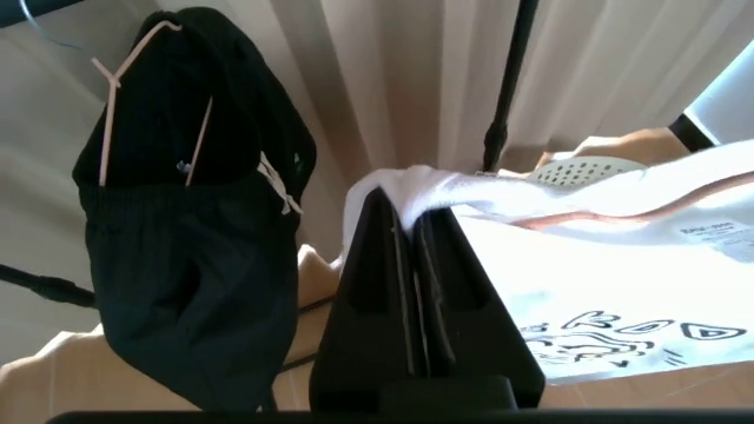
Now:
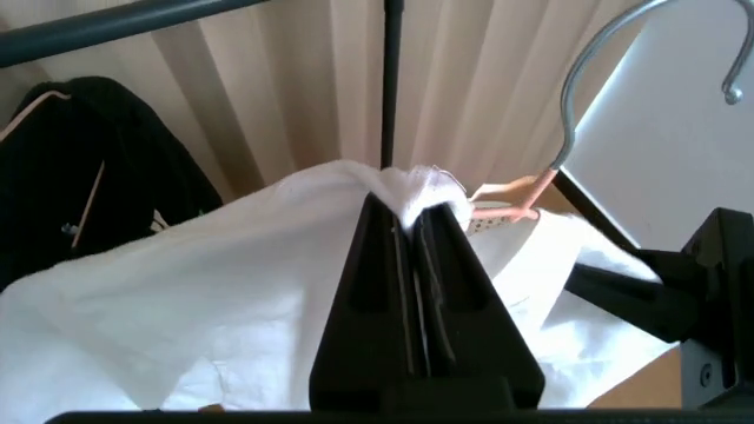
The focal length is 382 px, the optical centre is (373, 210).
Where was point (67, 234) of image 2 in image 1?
[181, 172]
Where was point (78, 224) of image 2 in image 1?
[190, 162]
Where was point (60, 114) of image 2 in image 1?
[173, 46]
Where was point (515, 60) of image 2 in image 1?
out of view
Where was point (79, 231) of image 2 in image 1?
[191, 170]
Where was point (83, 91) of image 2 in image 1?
[192, 20]
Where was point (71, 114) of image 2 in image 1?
[182, 47]
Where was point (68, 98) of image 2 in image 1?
[180, 29]
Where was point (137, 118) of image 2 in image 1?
[241, 52]
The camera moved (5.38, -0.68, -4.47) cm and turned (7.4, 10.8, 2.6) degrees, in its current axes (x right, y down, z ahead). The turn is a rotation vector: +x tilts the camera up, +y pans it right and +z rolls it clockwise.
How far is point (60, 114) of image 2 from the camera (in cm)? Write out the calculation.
In image 1: (173, 46)
Lens distortion: small
With the camera's turn undone = (173, 46) rotated by (-7.4, -10.8, -2.6) degrees = (76, 96)
Parallax in y = 96 - 114 = -18 px
Pixels from centre = 96 - 210 = -114 px
Depth = (focal length × move down - pixels from centre × move ahead) / parallax = (382 × (-0.68) - (-114) × (-4.47)) / (-18) = (-259.76 - 509.58) / (-18) = -769.34 / (-18) = 42.7 cm
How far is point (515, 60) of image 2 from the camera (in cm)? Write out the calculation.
In image 1: out of view, so can't triangulate
Depth by eye ≈ 82.7 cm
